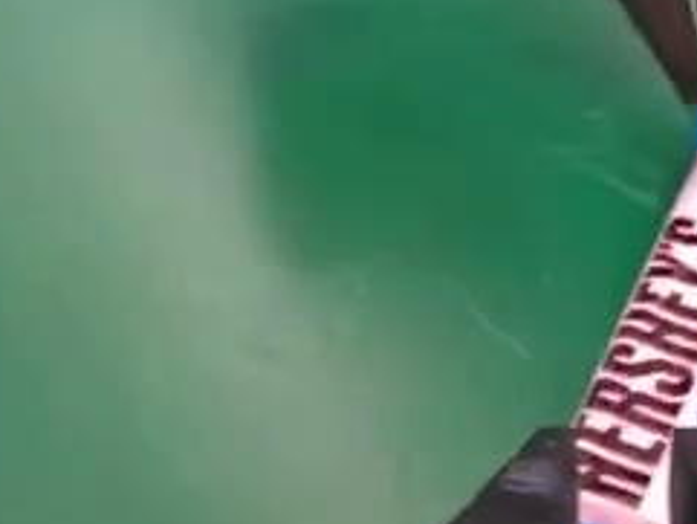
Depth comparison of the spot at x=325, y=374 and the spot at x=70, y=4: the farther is the spot at x=70, y=4.
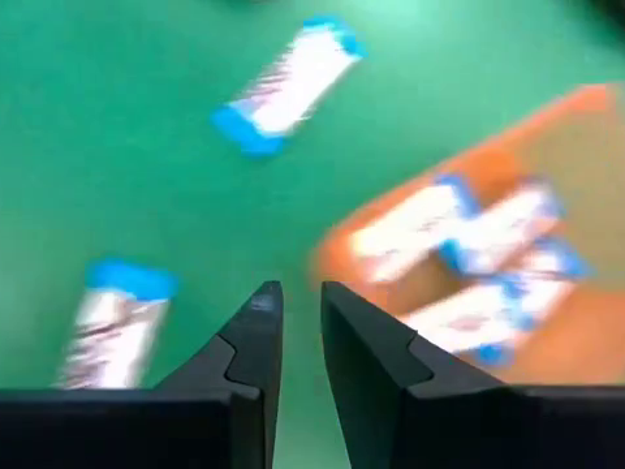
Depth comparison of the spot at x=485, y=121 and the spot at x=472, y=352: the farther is the spot at x=485, y=121.
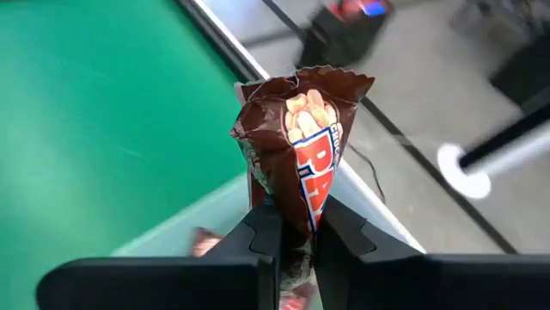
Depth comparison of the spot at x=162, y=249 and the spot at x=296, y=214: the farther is the spot at x=162, y=249.
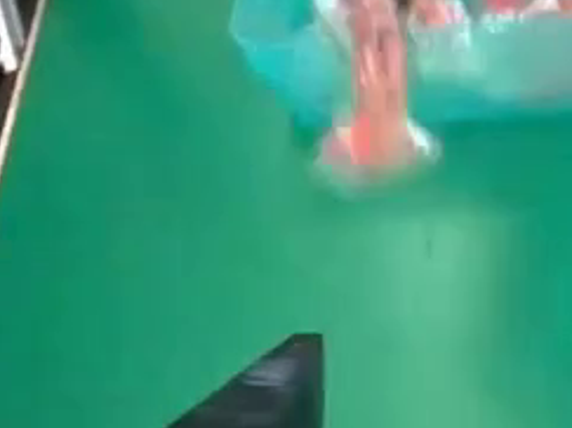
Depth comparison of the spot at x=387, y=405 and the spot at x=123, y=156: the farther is the spot at x=123, y=156.
